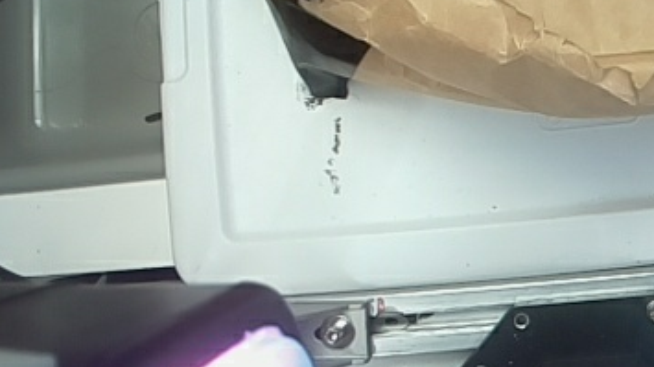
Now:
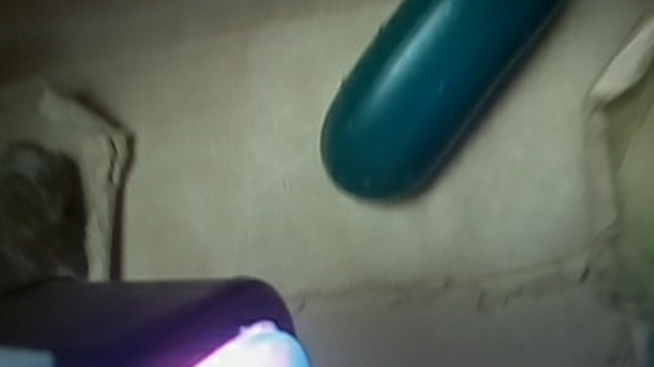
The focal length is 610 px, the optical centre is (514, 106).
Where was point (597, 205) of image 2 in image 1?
out of view
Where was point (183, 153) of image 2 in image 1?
out of view
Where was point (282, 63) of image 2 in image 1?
out of view
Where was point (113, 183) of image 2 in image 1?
out of view
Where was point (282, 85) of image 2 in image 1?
out of view
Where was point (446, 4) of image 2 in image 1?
out of view
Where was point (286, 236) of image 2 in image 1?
out of view
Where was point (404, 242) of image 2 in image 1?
out of view
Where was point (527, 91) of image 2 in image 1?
out of view
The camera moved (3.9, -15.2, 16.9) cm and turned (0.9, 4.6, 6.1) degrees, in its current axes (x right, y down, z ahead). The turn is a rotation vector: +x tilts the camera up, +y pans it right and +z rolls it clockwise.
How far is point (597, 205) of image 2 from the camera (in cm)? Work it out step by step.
Match in image 1: out of view, so can't triangulate
Depth by eye ≈ 12.7 cm
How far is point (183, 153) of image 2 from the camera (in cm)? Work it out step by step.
Match in image 1: out of view, so can't triangulate
Depth by eye ≈ 13.0 cm
